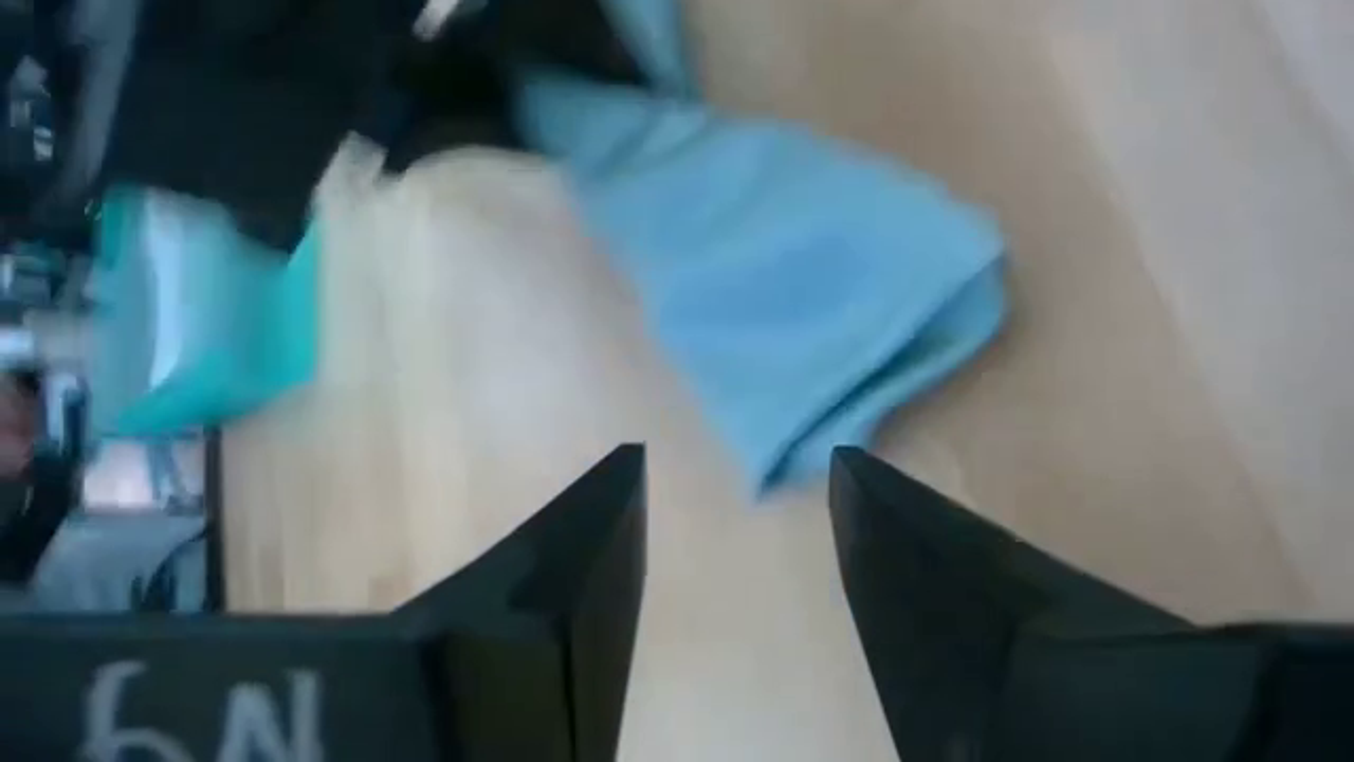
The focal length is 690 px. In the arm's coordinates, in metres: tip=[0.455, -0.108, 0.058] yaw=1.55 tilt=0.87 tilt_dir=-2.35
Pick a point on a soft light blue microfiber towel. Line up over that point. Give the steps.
Soft light blue microfiber towel: pixel (807, 257)
Spot straight below the gripper: (902, 504)
Error right in the picture ≈ -0.010 m
Error up in the picture ≈ 0.056 m
Picture right, in the arm's axes = (cos(yaw), sin(yaw)) = (cos(1.55), sin(1.55)) = (0.021, 1.000)
Picture up, in the arm's axes = (-sin(yaw), cos(yaw)) = (-1.000, 0.021)
Move = error right × picture right + error up × picture up = -0.010 × (0.021, 1.000) + 0.056 × (-1.000, 0.021) = (-0.056, -0.009) m
Target = tip + move = (0.455, -0.108) + (-0.056, -0.009) = (0.399, -0.117) m
Length of the move = √((-0.056)² + (-0.009)²) = 0.057 m
Lined up to begin with (within 0.02 m)? 0.057 ≥ 0.02, so no
